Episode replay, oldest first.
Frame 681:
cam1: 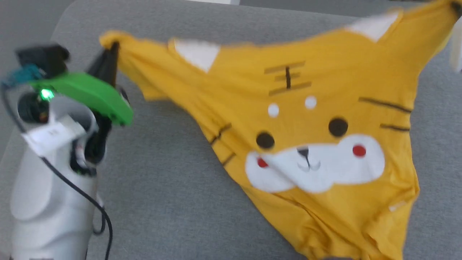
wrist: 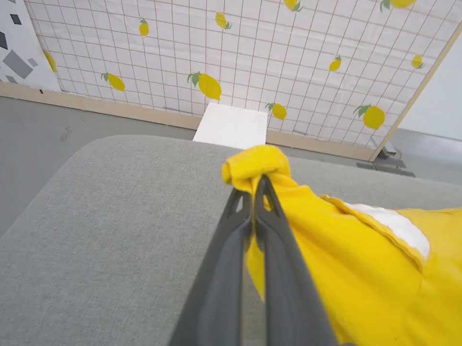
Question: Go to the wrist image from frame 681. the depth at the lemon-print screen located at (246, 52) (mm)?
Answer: approx. 724 mm

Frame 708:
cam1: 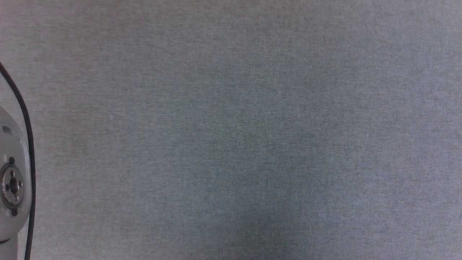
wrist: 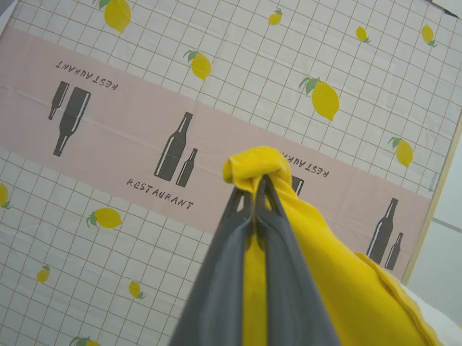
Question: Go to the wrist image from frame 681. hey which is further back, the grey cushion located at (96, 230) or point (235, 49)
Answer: point (235, 49)

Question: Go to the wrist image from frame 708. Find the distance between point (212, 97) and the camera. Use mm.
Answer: approx. 625 mm

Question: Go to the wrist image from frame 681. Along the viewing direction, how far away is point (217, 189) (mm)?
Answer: approx. 325 mm

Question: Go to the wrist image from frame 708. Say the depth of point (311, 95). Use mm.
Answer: approx. 621 mm

